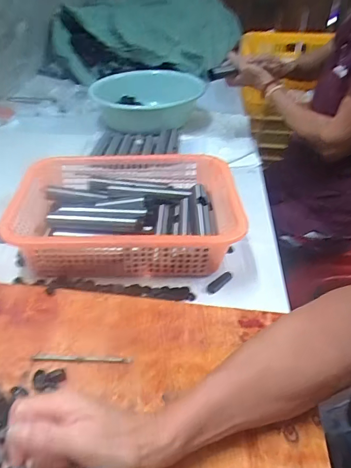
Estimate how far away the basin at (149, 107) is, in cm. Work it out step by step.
Opposite edges: (88, 91), (205, 91)
Actual size: about 32.2 cm
Size in pixels = 205 - 88 = 117 px
Focal length: about 390 px
Distance from the camera = focal length * actual size / size in pixels = 390 * 32.2 / 117 = 107.3 cm
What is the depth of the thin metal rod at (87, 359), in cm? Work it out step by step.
Opposite edges: (31, 357), (131, 361)
Actual size: about 11.4 cm
Size in pixels = sqrt((131 - 31)^2 + (361 - 357)^2) = 100 px
Distance from the camera = focal length * actual size / size in pixels = 390 * 11.4 / 100 = 44.5 cm
